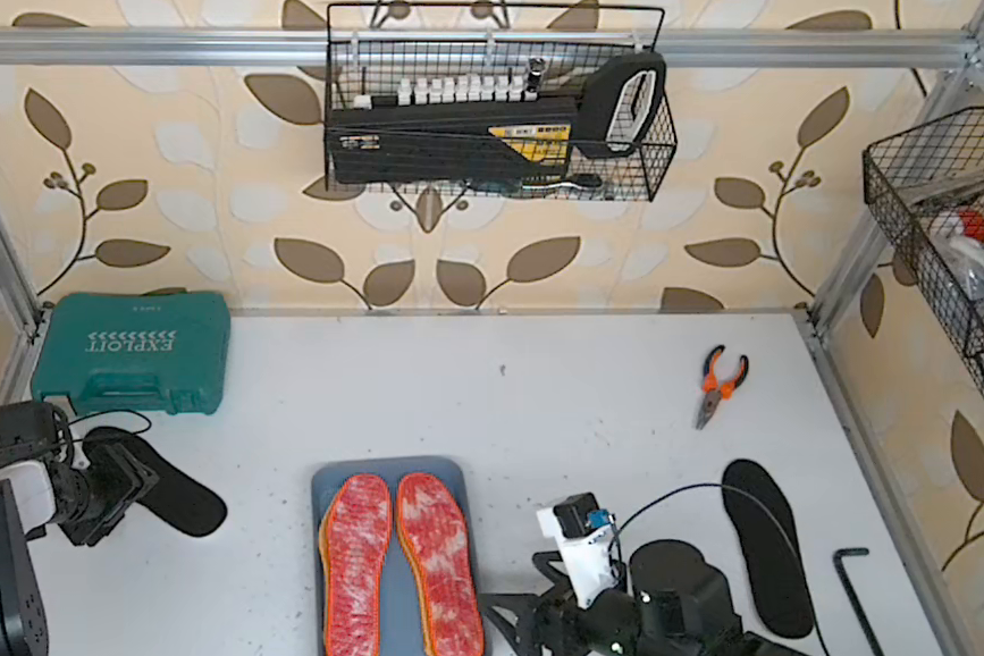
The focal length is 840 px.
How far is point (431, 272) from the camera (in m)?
1.213
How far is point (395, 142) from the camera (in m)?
0.847
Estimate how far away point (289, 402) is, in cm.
113.0
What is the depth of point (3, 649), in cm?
51.7
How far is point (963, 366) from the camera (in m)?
0.761
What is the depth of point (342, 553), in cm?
95.0
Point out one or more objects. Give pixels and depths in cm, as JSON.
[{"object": "orange handled pliers", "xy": [714, 388], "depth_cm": 113.1}]
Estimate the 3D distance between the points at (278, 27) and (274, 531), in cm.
57.9
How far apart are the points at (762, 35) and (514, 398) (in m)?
0.510
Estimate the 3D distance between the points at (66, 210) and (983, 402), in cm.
105.8
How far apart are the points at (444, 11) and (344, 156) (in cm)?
21.5
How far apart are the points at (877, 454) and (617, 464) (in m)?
0.374
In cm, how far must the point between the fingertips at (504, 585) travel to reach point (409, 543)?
17.9
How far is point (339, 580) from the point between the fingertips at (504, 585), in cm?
20.5
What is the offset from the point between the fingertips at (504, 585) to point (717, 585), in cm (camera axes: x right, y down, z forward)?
12.6, -4.5, -19.9
